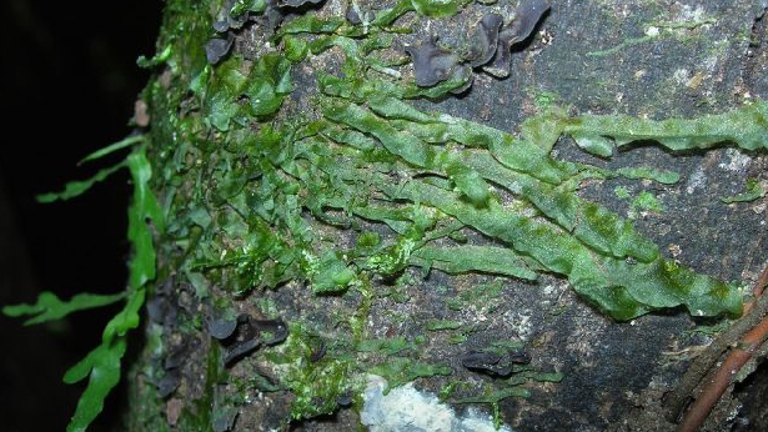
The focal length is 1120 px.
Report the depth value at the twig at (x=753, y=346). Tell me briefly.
About 8.6in from the camera.

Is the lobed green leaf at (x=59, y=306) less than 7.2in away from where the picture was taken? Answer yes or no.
no

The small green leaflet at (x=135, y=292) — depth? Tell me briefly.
Estimated at 10.1in.

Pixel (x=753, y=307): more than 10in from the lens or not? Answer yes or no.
no

